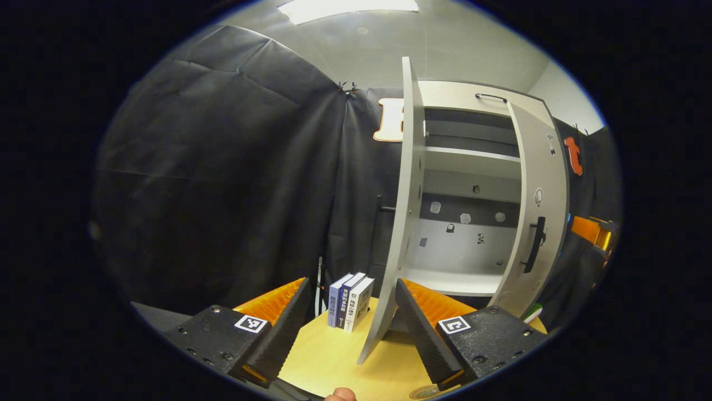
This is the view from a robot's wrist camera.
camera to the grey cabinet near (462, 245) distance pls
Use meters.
Around 0.608 meters.
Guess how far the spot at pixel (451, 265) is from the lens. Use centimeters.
Around 62.2 centimeters.
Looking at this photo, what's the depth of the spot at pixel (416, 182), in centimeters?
Around 29.1 centimeters.
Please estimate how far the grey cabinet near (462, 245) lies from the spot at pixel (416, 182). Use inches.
Around 20.2 inches.
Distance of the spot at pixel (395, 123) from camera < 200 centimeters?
Yes.
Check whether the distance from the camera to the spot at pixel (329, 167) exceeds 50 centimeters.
Yes.
